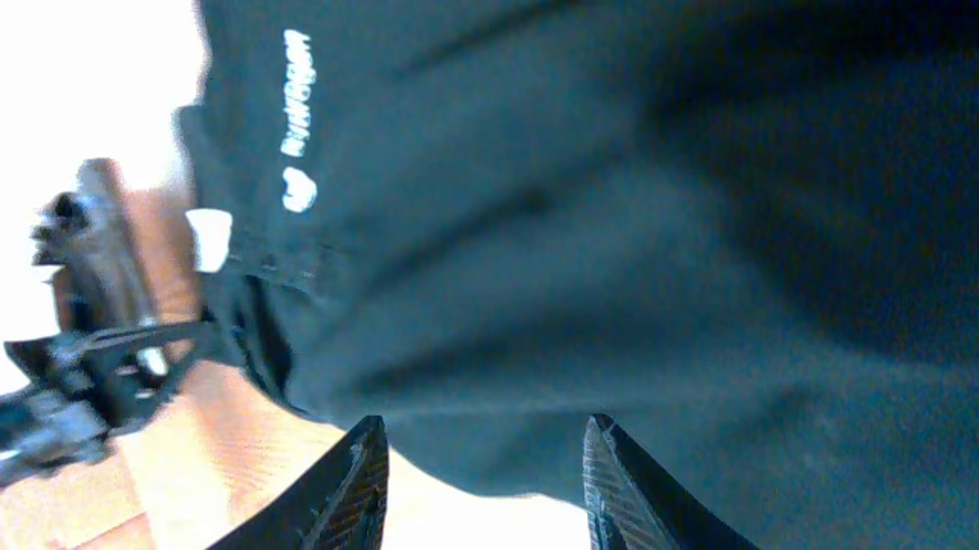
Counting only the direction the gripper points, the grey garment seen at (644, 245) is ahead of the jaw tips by 8.0 centimetres.
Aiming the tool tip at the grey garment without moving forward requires 5.2 centimetres to the right and 1.2 centimetres up.
